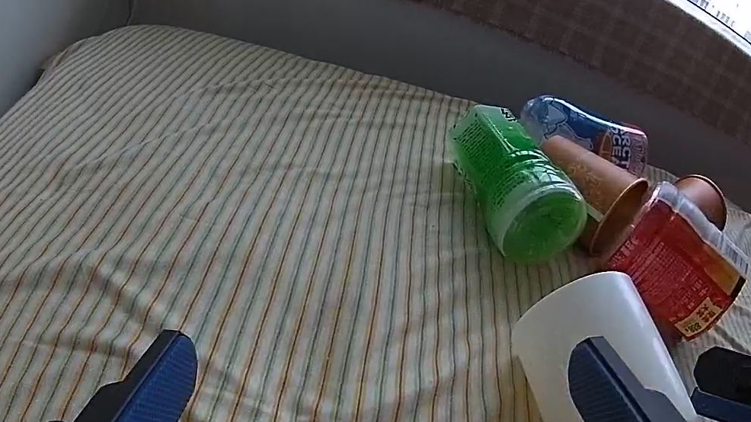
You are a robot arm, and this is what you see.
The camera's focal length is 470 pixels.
The location of the white plastic cup at column 602, row 305: how do I move the green bottle at column 535, row 212 there, using the camera's left/right, up/down and forward/back? I need it in cm.
right 1.1 centimeters, down 4.4 centimeters, back 7.4 centimeters

Is the green bottle wider than 10 centimeters in width? Reply YES or NO.
NO

